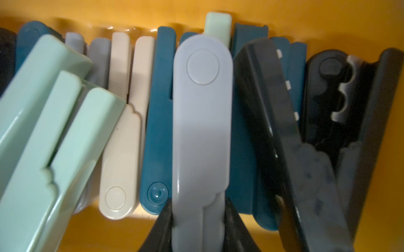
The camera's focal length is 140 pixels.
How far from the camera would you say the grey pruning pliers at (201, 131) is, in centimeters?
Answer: Roughly 7.2 centimeters
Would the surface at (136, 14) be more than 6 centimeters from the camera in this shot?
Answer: Yes
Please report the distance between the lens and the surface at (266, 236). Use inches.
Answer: Roughly 5.2 inches
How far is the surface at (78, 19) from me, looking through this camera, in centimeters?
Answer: Roughly 13.7 centimeters
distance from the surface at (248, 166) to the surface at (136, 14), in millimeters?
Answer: Roughly 156 millimeters
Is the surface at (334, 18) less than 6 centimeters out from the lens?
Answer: No
